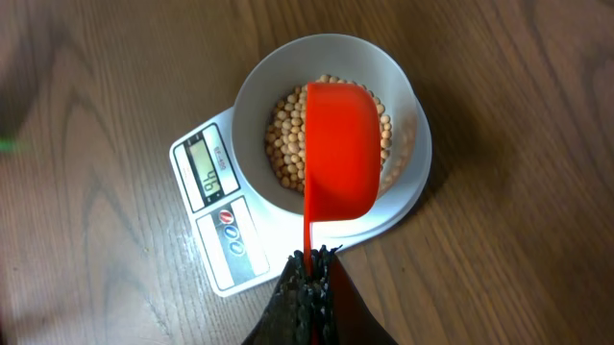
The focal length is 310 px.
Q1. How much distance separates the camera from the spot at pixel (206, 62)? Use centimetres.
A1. 32.0

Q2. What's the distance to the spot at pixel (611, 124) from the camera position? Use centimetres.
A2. 23.0

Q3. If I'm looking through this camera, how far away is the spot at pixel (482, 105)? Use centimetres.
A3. 25.2

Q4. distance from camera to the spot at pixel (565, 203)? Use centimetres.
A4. 23.0

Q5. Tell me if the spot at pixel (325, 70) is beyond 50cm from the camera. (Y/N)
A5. N.

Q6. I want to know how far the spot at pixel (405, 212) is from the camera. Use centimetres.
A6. 23.8

